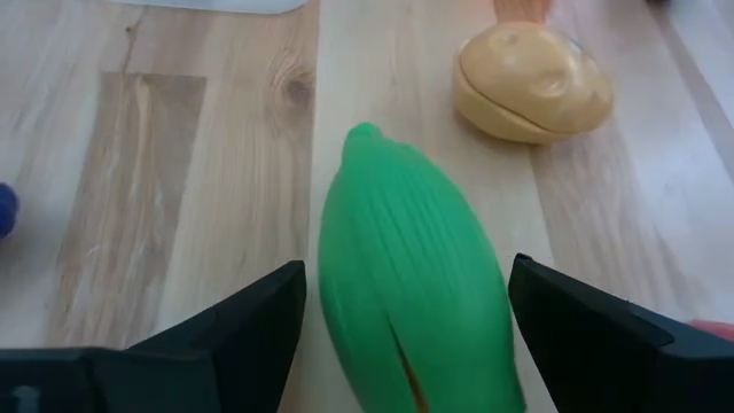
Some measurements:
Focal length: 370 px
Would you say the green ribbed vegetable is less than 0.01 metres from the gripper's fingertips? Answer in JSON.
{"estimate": false}
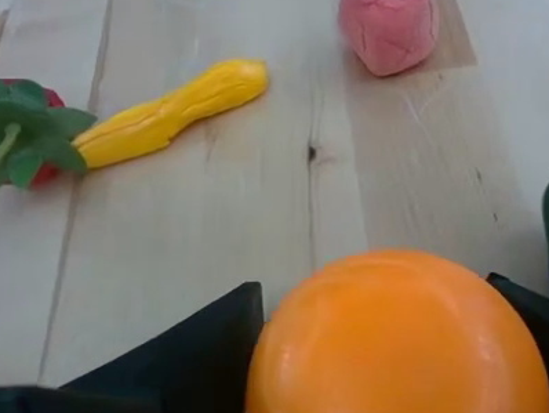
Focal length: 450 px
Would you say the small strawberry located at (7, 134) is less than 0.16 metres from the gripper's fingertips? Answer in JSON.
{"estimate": true}
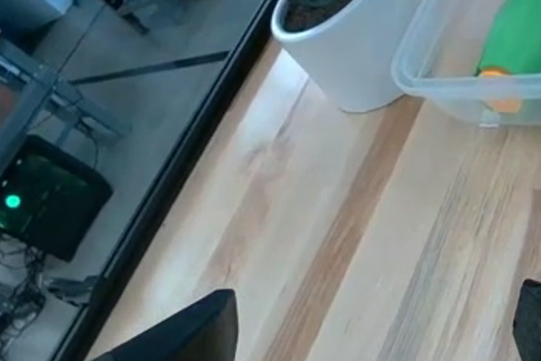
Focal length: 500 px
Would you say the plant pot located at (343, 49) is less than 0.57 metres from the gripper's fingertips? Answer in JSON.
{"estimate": true}
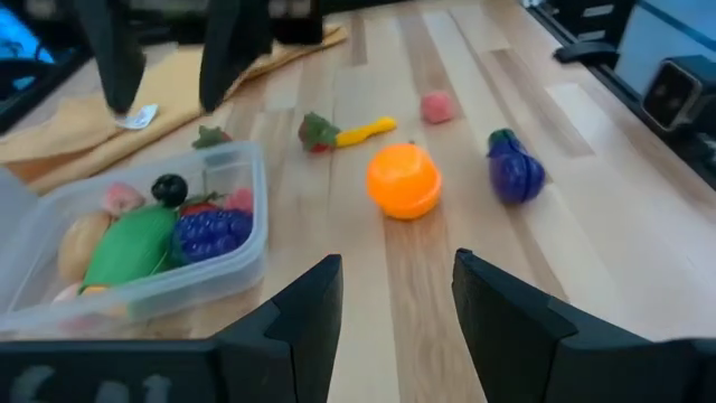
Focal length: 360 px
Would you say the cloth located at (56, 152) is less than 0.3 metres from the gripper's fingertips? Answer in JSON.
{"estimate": false}
